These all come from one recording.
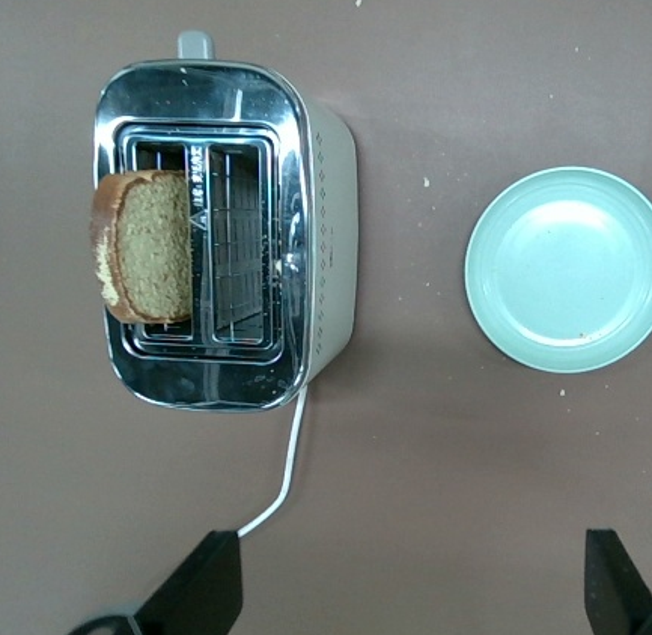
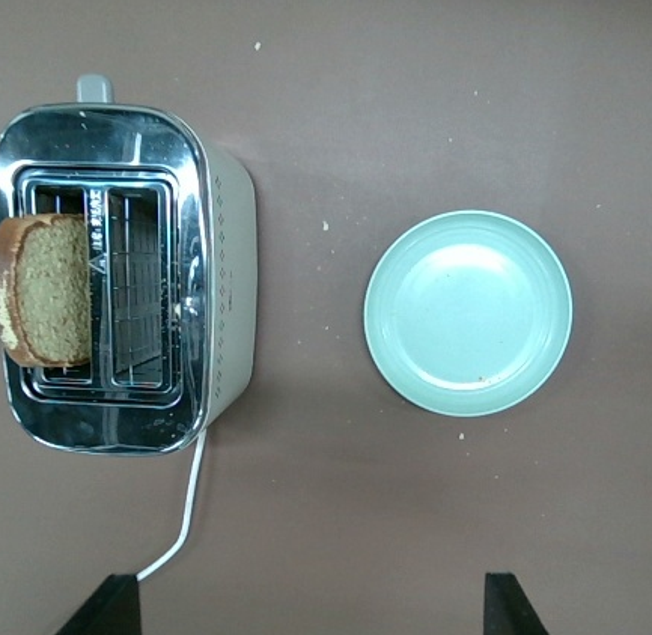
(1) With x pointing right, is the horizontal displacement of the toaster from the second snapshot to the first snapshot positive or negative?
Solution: Positive
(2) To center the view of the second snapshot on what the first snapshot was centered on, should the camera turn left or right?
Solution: Left
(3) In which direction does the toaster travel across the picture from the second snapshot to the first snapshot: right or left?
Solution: Right
